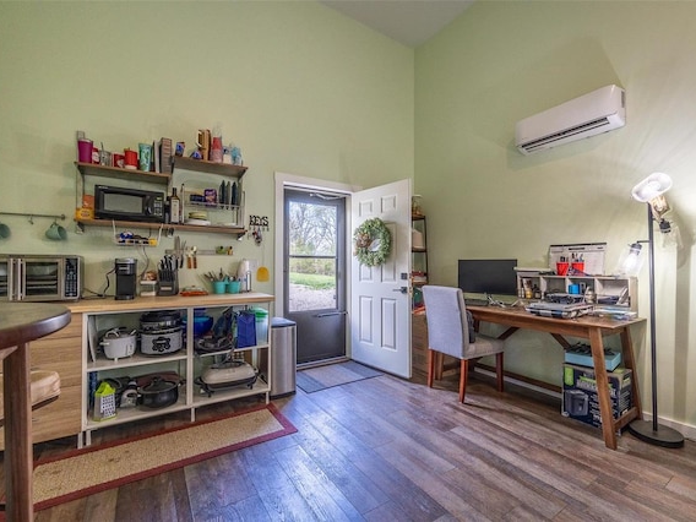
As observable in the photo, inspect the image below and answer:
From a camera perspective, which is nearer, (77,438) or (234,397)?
(77,438)

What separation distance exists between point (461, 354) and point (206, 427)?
198 centimetres

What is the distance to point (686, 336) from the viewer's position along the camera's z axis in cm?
224

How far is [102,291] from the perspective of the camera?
8.61ft

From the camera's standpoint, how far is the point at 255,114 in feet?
10.9

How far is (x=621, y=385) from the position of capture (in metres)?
2.30

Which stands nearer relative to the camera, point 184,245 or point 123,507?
point 123,507

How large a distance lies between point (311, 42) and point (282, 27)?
338mm

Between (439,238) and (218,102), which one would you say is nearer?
(218,102)

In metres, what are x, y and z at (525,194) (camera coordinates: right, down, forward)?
(1.66, -0.62, 3.12)

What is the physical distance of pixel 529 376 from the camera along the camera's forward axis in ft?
10.0

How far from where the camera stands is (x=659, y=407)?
2.37 m

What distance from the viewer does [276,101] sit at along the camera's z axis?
3.43 meters

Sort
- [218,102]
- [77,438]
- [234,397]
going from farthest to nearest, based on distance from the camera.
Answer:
[218,102], [234,397], [77,438]

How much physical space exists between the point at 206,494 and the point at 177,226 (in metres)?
1.88

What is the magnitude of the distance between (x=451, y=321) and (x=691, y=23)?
259cm

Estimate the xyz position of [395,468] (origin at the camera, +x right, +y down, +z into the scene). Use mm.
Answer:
(270, 1178, 1910)

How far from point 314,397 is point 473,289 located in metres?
1.85

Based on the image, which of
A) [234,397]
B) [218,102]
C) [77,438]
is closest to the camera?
[77,438]

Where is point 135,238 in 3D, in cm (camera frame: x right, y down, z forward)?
(-164, -18, 265)

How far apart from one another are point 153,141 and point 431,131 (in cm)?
298

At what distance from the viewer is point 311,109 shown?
3644 mm

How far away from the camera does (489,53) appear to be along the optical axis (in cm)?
347
